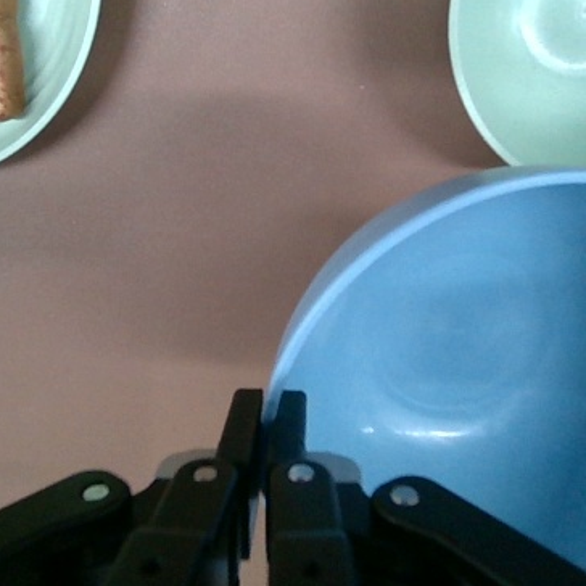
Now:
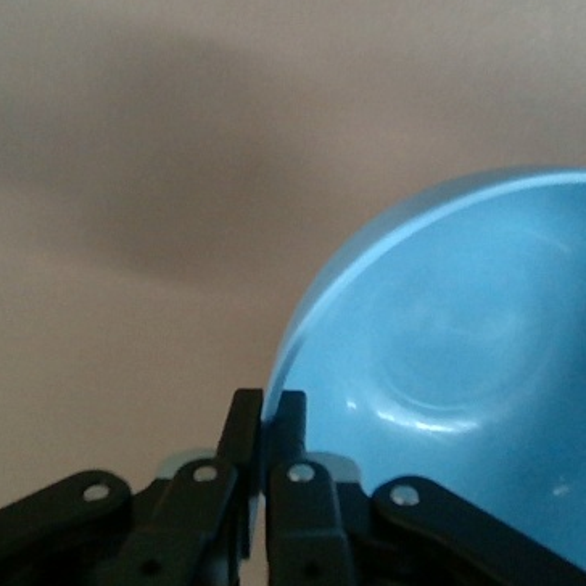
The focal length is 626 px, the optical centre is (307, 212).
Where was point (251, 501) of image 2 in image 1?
on the gripper
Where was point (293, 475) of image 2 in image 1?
on the gripper
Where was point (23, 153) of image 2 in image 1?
hidden
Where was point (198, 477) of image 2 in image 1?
on the gripper
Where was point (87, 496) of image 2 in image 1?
on the gripper
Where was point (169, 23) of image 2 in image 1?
out of view
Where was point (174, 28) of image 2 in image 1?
out of view
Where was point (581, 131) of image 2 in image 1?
out of view
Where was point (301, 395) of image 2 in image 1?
on the gripper
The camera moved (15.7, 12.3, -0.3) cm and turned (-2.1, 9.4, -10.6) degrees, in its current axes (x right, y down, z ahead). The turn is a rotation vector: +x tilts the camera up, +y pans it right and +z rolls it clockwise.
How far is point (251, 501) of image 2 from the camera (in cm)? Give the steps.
In image 1: it moves with the camera, so can't triangulate
Estimated depth ≈ 13.6 cm
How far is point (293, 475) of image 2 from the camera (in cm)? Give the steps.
In image 1: it moves with the camera, so can't triangulate
Estimated depth ≈ 11.8 cm
